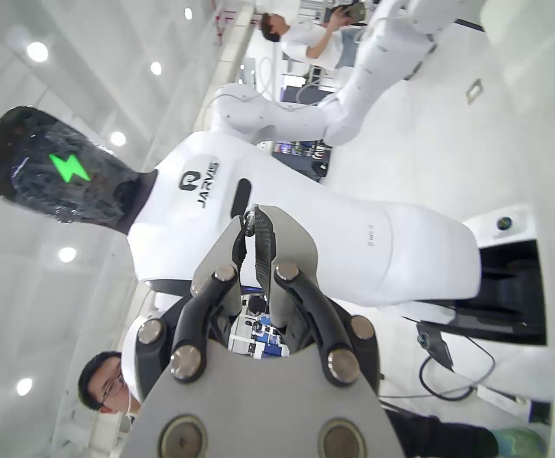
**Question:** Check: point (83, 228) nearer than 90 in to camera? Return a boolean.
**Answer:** False

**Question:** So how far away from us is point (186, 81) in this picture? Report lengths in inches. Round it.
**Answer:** Estimated at 176 in.

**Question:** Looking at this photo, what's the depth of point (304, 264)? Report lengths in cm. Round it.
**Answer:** Its depth is about 9 cm.

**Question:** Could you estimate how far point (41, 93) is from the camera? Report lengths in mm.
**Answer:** Somewhere near 2343 mm.

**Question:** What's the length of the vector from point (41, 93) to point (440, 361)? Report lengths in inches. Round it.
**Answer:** 171 in

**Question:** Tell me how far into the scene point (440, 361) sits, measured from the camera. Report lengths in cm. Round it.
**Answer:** 76 cm.

